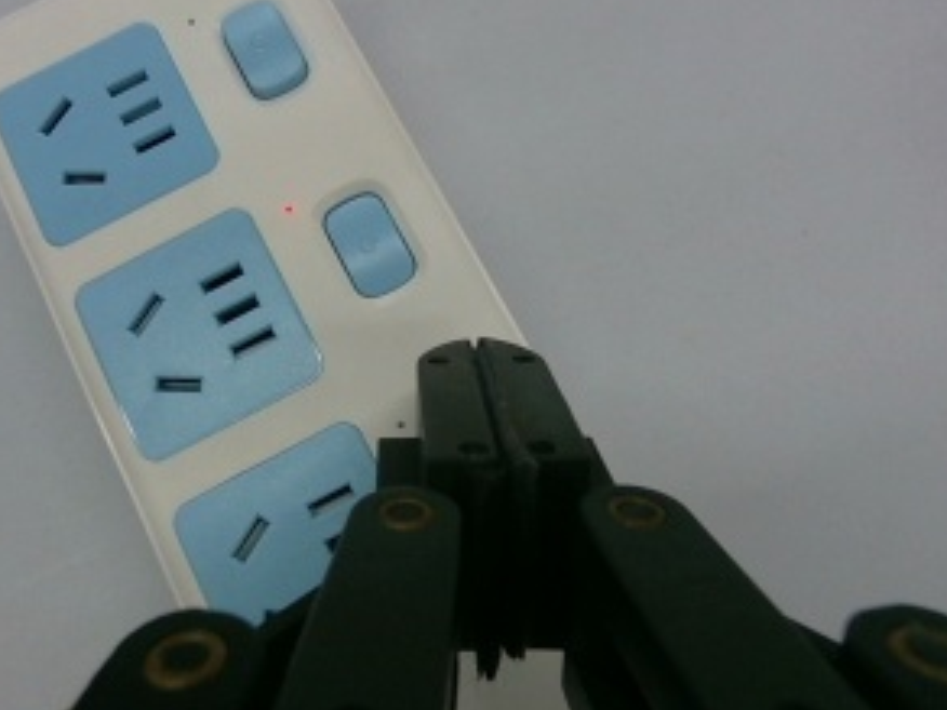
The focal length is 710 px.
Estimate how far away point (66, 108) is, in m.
0.131
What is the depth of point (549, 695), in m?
0.126
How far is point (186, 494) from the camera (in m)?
0.115
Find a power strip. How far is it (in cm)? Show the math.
Position in the image: (254, 260)
Edges: (69, 351), (426, 172)
Apparent size = √((426 - 69)² + (351 - 172)²) = 399 px
True size ≈ 6.9 cm
Distance = focal length · true size / apparent size = 710 · 6.9 / 399 = 12.3 cm
